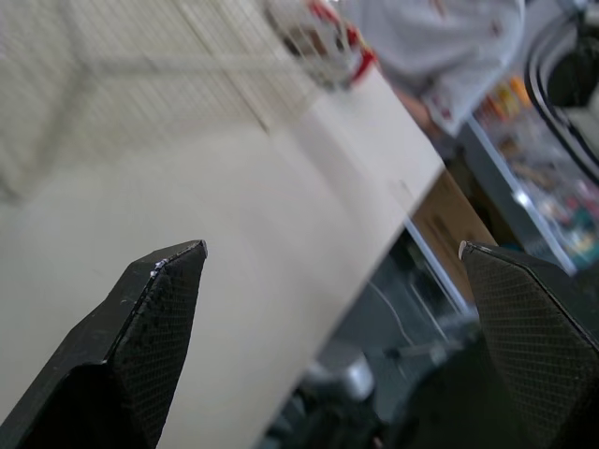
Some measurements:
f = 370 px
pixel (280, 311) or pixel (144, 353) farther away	pixel (280, 311)
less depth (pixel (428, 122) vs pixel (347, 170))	pixel (347, 170)
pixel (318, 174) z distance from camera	41.7 cm
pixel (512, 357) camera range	7.8 cm
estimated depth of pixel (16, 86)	23.0 cm
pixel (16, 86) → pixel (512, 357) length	29.4 cm
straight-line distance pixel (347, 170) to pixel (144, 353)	41.9 cm
